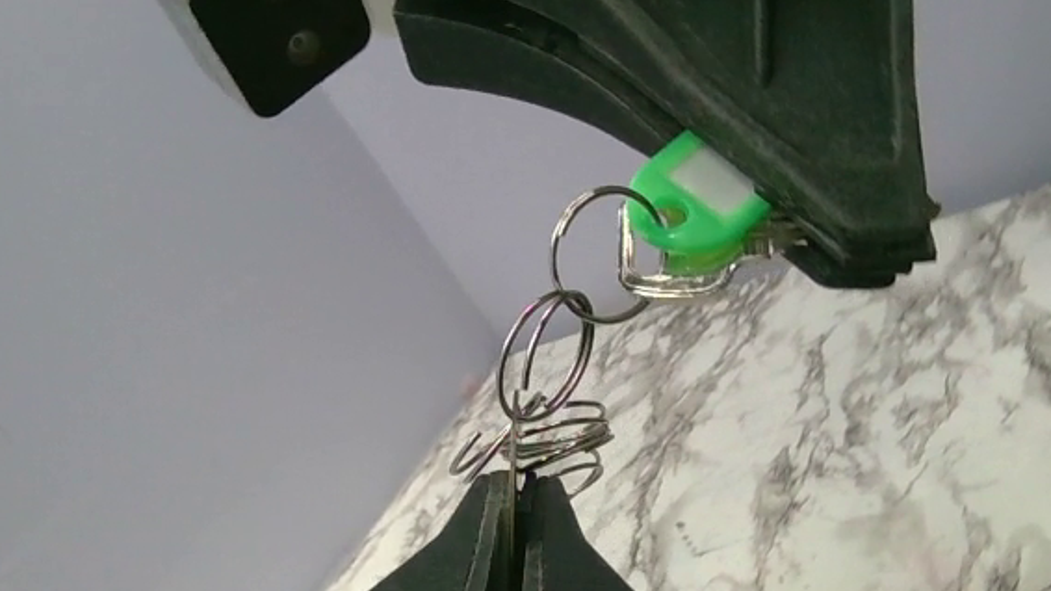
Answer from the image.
Do you know how wide the bright green plastic-headed key at 706,203 is, in inches? Digits only.
0.9
At what distance from the camera does the bright green plastic-headed key at 706,203 appear, in inches? Digits only.
4.8
